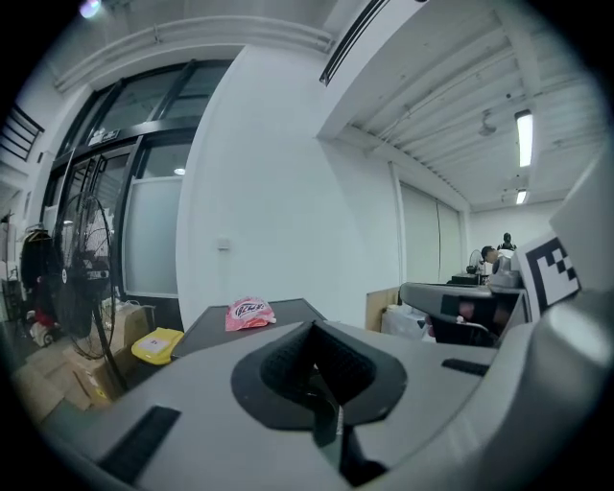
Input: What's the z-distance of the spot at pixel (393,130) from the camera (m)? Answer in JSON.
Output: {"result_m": 1.336}
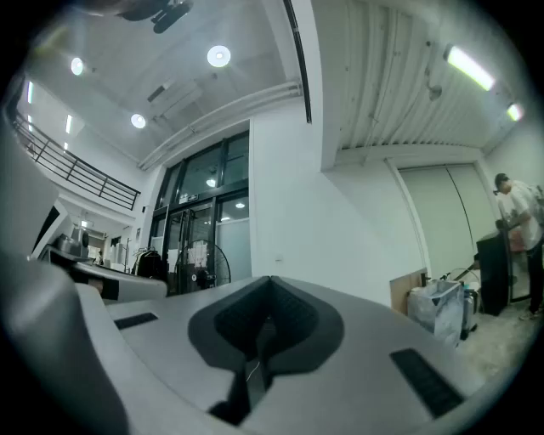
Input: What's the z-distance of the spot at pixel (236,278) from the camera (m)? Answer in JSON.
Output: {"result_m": 2.007}
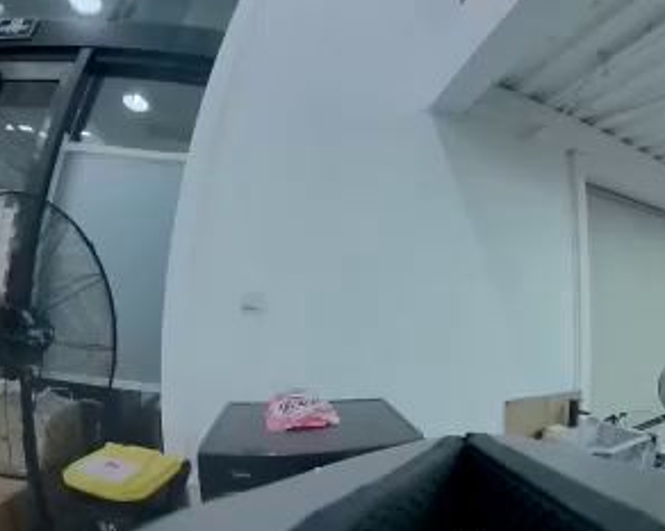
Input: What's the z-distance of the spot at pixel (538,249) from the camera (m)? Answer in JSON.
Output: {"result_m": 1.803}
